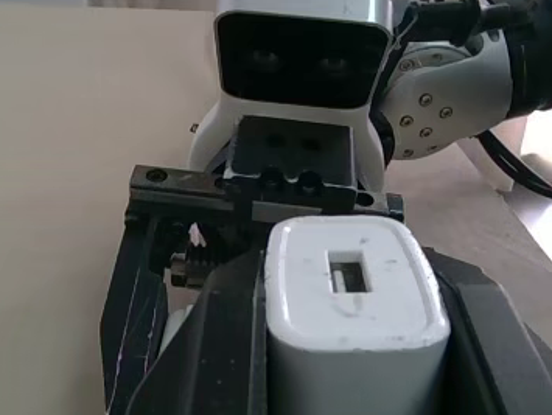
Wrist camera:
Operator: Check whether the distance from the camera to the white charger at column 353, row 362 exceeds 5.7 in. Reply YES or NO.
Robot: NO.
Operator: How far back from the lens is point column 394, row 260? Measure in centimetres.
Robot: 8.4 cm.
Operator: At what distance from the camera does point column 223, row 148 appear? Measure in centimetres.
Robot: 18.8 cm.
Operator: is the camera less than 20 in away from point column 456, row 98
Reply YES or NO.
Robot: YES.
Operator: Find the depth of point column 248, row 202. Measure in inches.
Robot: 6.6 in.
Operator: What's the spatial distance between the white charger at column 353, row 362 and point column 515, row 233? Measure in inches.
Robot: 8.5 in.
